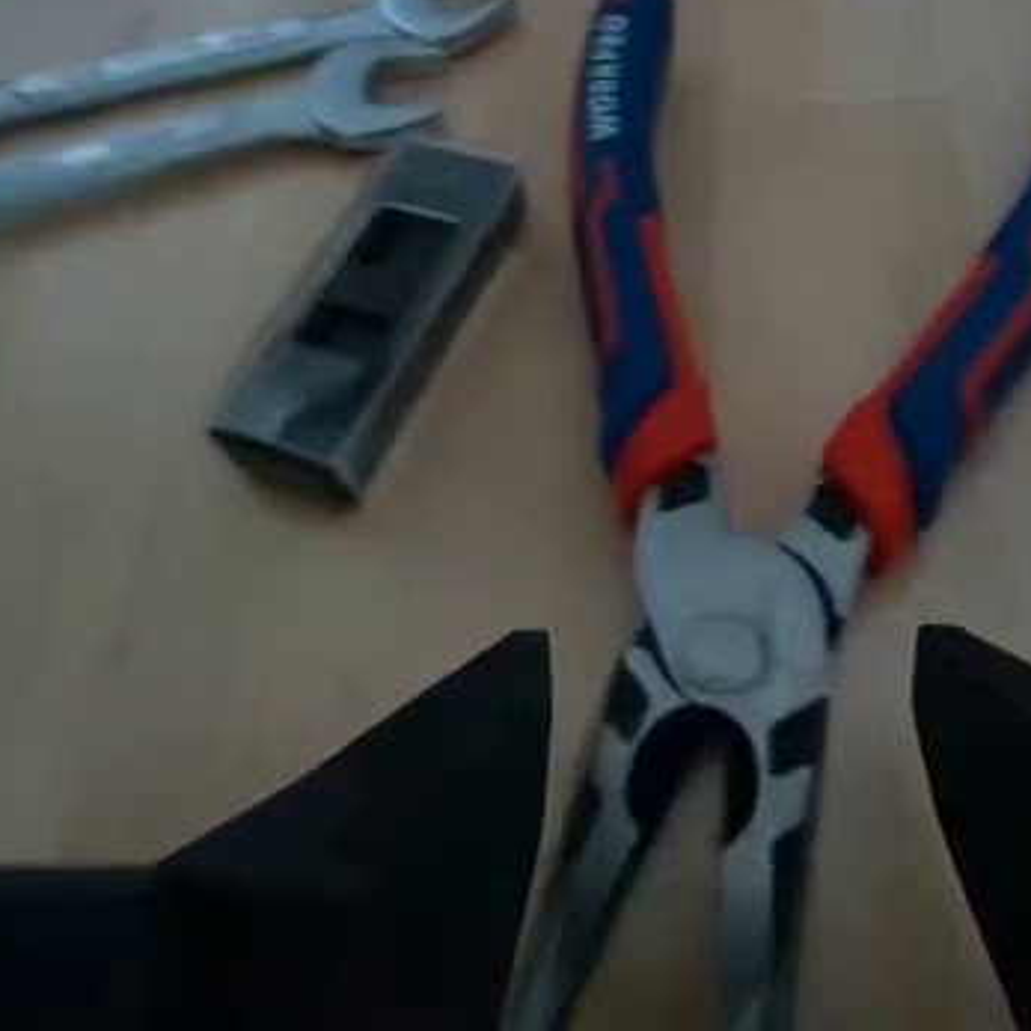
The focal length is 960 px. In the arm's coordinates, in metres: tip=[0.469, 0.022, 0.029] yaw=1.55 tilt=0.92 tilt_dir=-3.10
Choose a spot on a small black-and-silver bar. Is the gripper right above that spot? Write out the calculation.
Small black-and-silver bar: at (372, 316)
Where the gripper would land: (728, 695)
Error right in the image ≈ -0.052 m
Error up in the image ≈ 0.064 m
Image right, in the arm's axes = (cos(yaw), sin(yaw)) = (cos(1.55), sin(1.55)) = (0.021, 1.000)
Image up, in the arm's axes = (-sin(yaw), cos(yaw)) = (-1.000, 0.021)
Move = error right × image right + error up × image up = -0.052 × (0.021, 1.000) + 0.064 × (-1.000, 0.021) = (-0.065, -0.051) m
Goal = tip + move = (0.469, 0.022) + (-0.065, -0.051) = (0.404, -0.029) m
Distance to move = √((-0.065)² + (-0.051)²) = 0.083 m
Lined up (within 0.02 m)? 0.083 ≥ 0.02, so no
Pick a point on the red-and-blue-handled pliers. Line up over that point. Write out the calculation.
Red-and-blue-handled pliers: at (970, 358)
Where the gripper would land: (728, 695)
Error right in the image ≈ 0.035 m
Error up in the image ≈ 0.046 m
Image right, in the arm's axes = (cos(yaw), sin(yaw)) = (cos(1.55), sin(1.55)) = (0.021, 1.000)
Image up, in the arm's axes = (-sin(yaw), cos(yaw)) = (-1.000, 0.021)
Move = error right × image right + error up × image up = 0.035 × (0.021, 1.000) + 0.046 × (-1.000, 0.021) = (-0.045, 0.036) m
Goal = tip + move = (0.469, 0.022) + (-0.045, 0.036) = (0.424, 0.058) m
Distance to move = √((-0.045)² + 0.036²) = 0.058 m
Lined up before moving (within 0.02 m)? 0.058 ≥ 0.02, so no
